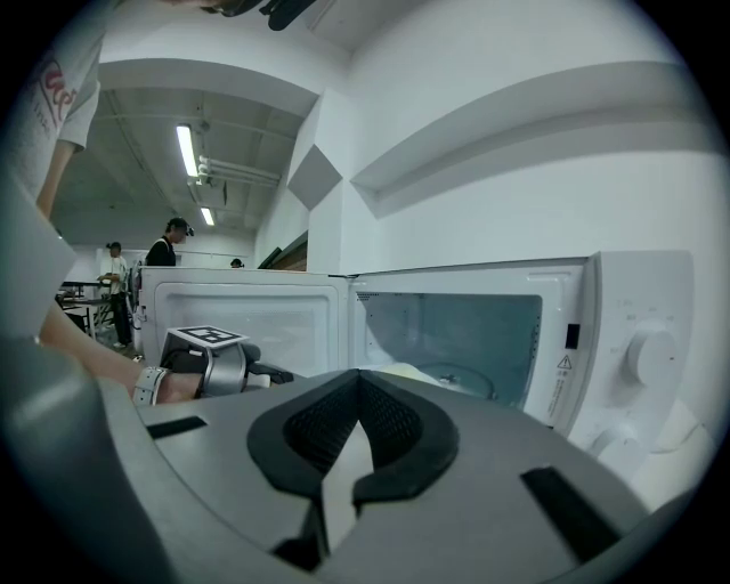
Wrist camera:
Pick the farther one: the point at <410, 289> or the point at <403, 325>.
Looks like the point at <403, 325>.
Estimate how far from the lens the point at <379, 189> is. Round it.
Approximately 79 cm.
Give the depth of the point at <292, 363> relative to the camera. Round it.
The camera is 28 cm from the point at <292, 363>.
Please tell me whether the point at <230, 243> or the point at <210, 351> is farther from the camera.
The point at <230, 243>, it's more distant.
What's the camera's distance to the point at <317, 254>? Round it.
89 cm or so.
